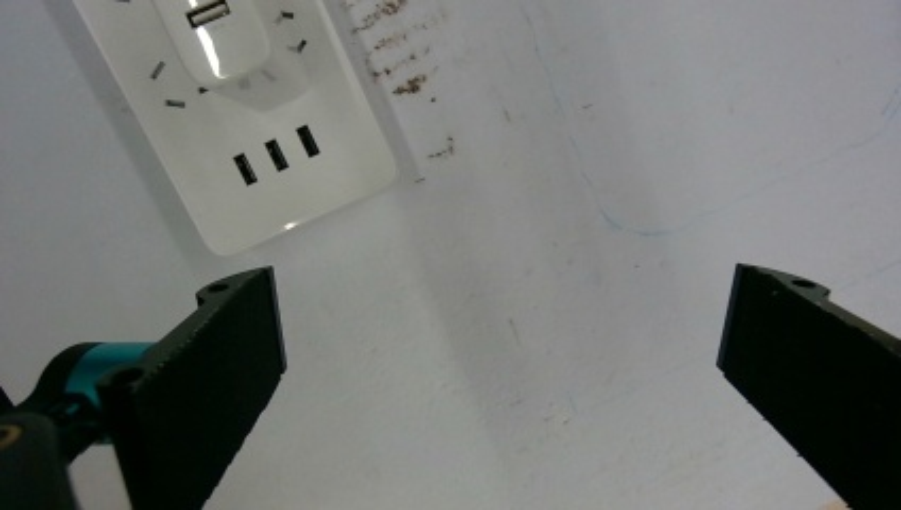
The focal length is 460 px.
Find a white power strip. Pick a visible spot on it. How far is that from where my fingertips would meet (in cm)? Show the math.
Where the fingertips would meet: pixel (486, 281), depth ≈ 11.2 cm
White power strip: pixel (270, 143), depth ≈ 18.6 cm
Forward = object depth - fingertip depth = 18.6 - 11.2 = 7.4 cm
Right of the fingertips ≈ -8.1 cm
Down from the fingertips ≈ -5.1 cm
Distance = √(forward² + right² + down²) = √(7.4² + (-8.1)² + (-5.1)²) = 12.1 cm
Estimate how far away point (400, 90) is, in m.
0.21
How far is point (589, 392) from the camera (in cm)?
24.4
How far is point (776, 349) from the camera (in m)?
0.08
